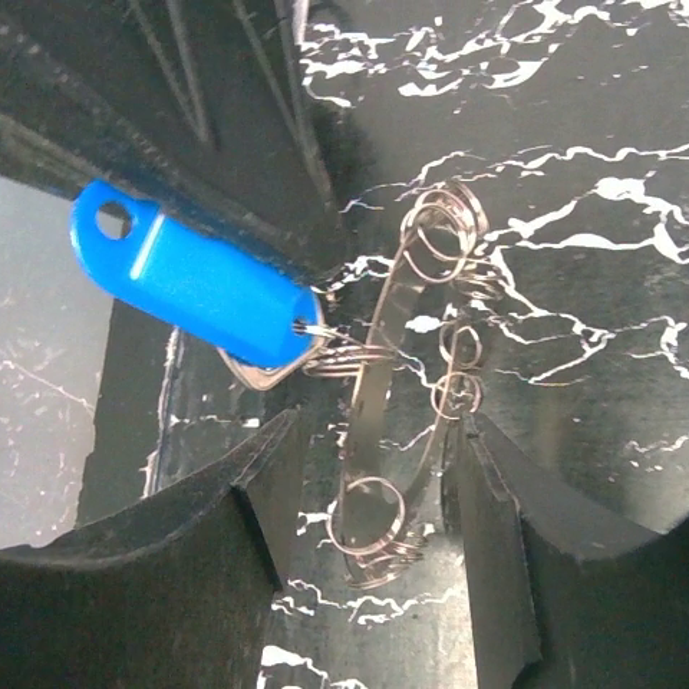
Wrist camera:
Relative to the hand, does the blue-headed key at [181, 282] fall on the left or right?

left

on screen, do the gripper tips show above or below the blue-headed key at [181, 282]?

below

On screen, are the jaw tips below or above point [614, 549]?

above

